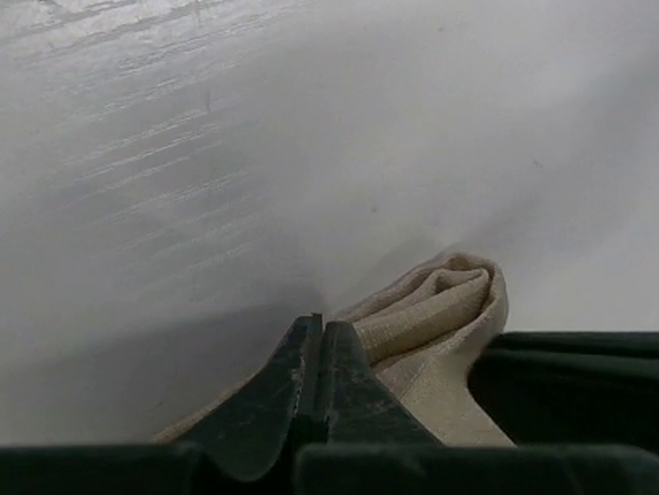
Q1. What is the depth value of point [387, 318]?
A1. About 159 millimeters from the camera.

Q2. How long would a straight line from point [340, 123] to point [282, 81] be?
A2. My estimate is 18 millimeters.

Q3. Which is closest to the camera between point [640, 71] and point [282, 81]?
A3. Point [282, 81] is closer to the camera.

Q4. Would you say point [23, 226] is behind point [340, 123], depth-wise, from the camera's view?
A4. No

Q5. At what distance from the camera does point [36, 18] appear?
A5. About 110 millimeters from the camera.

Q6. I want to know how far point [134, 297] is from the camera.
A6. 132 millimeters.

Q7. Distance between point [36, 18] and point [387, 318] please
A7. It comes to 99 millimeters.

Q8. Please compute the straight-line distance between point [134, 297] and point [640, 71].
A8. About 178 millimeters.

